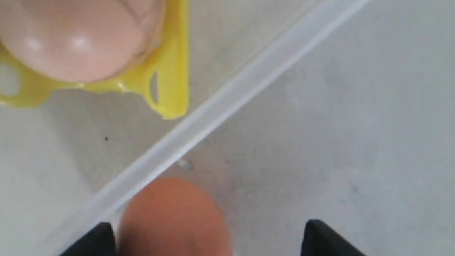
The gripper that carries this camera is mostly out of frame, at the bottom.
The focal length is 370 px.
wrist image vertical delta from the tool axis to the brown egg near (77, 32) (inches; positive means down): -2.6
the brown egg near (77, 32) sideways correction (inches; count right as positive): -1.1
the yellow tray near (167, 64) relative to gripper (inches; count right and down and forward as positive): -0.5, -2.2, +0.3
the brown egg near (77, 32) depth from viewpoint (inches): 3.3
